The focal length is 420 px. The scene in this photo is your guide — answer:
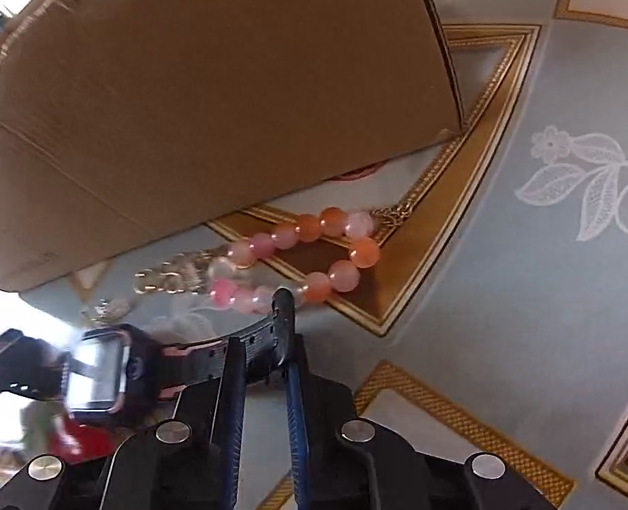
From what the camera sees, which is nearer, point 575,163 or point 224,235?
point 575,163

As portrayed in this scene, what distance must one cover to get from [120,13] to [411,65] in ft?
0.234

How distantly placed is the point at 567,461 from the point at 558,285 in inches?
1.75

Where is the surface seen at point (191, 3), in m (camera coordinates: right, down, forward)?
(-0.025, -0.055, 0.077)

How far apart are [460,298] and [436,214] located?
2.8cm

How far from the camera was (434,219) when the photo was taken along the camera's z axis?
0.400 feet

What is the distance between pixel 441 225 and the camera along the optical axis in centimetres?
12.0

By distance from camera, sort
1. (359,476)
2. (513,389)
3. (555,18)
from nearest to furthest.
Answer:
1. (359,476)
2. (513,389)
3. (555,18)

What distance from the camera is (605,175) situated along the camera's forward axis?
0.318 ft

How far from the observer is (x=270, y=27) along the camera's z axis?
80mm

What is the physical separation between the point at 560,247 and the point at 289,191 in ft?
0.292

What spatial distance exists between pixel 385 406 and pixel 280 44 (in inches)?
3.62

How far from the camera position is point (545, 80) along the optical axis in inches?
4.63

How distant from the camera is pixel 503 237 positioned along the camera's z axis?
0.358 feet

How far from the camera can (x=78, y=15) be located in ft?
0.228

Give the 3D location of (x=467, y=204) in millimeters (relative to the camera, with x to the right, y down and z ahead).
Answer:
(46, -15, 119)

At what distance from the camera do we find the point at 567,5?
119 mm

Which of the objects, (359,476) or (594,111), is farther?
(594,111)

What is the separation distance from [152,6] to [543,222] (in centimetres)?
11.2

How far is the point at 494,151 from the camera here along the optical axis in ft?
0.395

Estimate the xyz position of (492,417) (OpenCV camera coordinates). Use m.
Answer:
(0.044, 0.039, 0.091)

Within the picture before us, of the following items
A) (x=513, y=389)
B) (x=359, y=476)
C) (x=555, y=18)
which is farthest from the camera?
(x=555, y=18)

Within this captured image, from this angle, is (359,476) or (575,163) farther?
(575,163)
